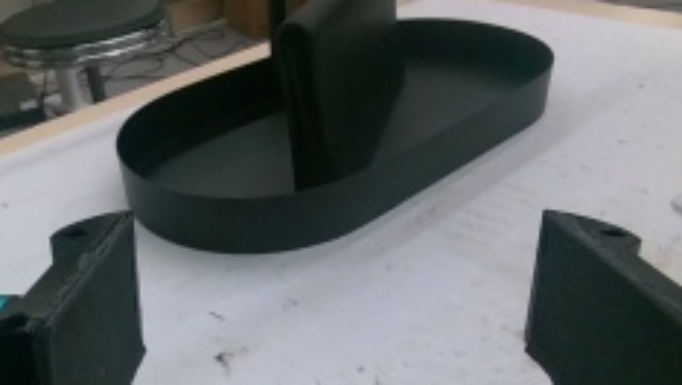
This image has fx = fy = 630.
**Question:** please estimate depth for the tray at (246,211)
Roughly is fine.
**Answer:** approximately 28 centimetres

**Question:** closer to camera: the point at (59,214) or the point at (348,313)?
**Answer:** the point at (348,313)

**Question:** Distance of the point at (322,7) from the lens? Roughly is fine.
**Answer:** approximately 29 centimetres

**Question:** Distance of the point at (322,7) relative to the tray at (246,211)? Roughly is fine.
**Answer:** approximately 10 centimetres

